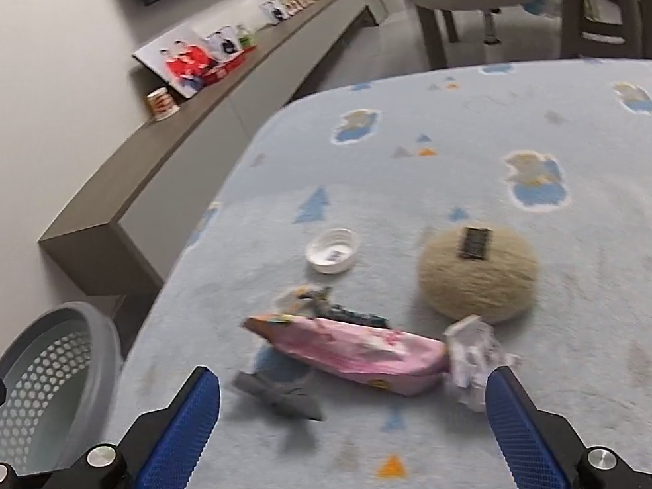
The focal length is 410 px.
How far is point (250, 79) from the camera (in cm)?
109.9
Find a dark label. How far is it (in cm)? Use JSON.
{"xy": [475, 243], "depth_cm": 23.2}
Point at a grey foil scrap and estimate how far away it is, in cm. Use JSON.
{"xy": [283, 394], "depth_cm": 22.9}
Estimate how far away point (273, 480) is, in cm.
20.9
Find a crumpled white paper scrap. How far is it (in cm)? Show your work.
Pixel: (473, 355)
Endpoints: (451, 393), (491, 327)
Span in pixels = sqrt((491 - 451)^2 + (393 - 327)^2) = 77 px
Physical span ≈ 4.0 cm
Depth = focal length * physical span / span in pixels = 410 * 4.0 / 77 = 21.3 cm
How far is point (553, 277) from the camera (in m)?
0.248
